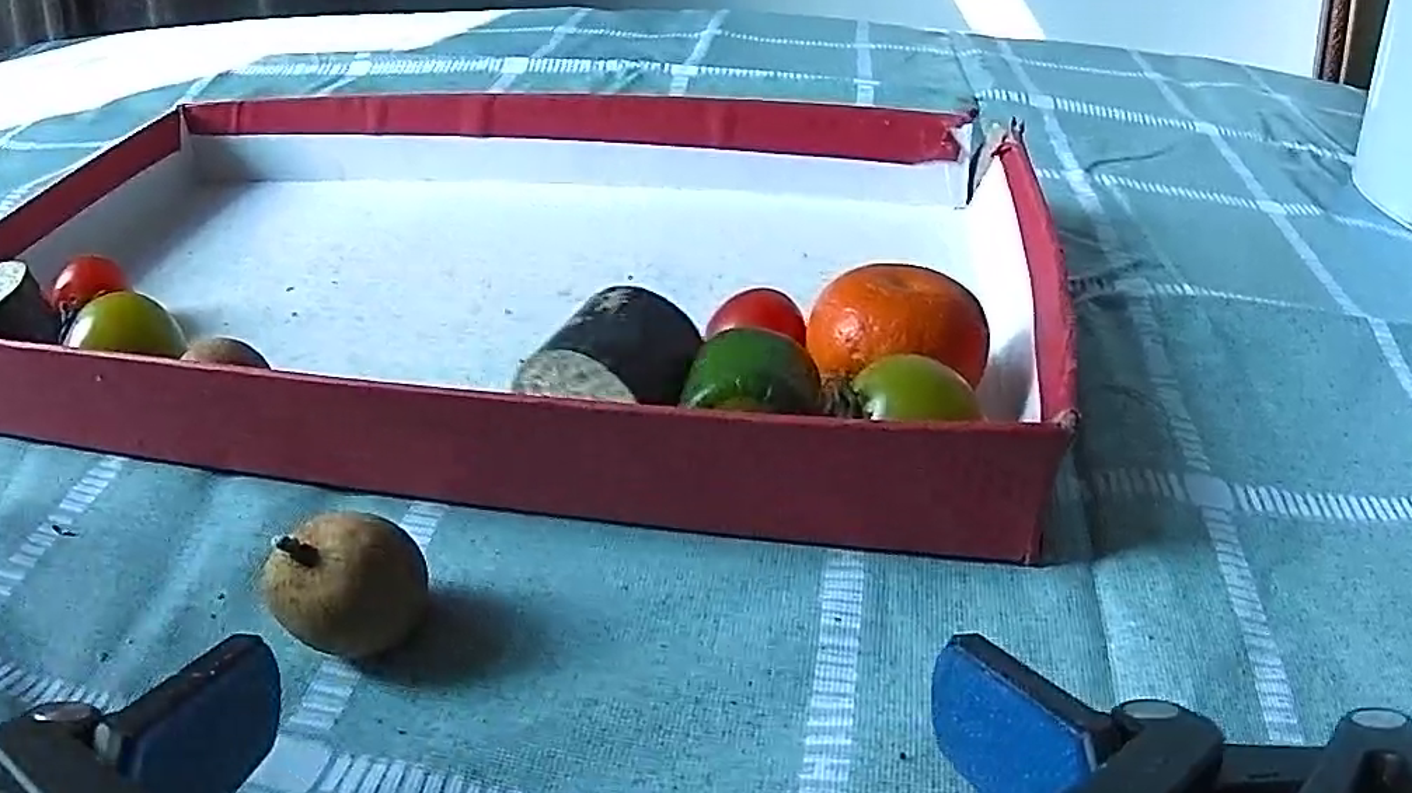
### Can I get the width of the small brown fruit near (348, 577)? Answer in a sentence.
The width across the small brown fruit near (348, 577) works out to 3.0 centimeters.

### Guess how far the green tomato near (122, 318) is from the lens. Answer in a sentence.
The camera is separated from the green tomato near (122, 318) by 24.2 centimeters.

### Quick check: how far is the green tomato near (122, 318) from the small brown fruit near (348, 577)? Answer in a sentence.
The vector from the green tomato near (122, 318) to the small brown fruit near (348, 577) has a length of 11.1 centimeters.

